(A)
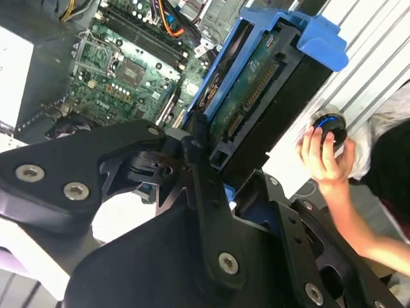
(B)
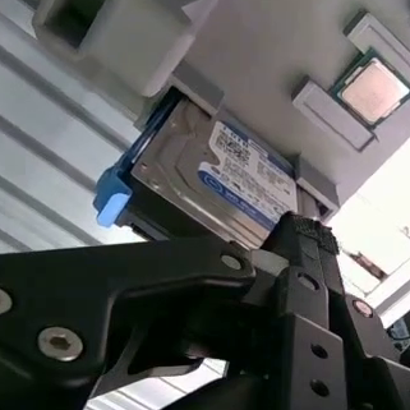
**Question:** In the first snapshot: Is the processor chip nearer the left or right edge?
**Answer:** left

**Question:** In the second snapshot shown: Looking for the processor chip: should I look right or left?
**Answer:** right

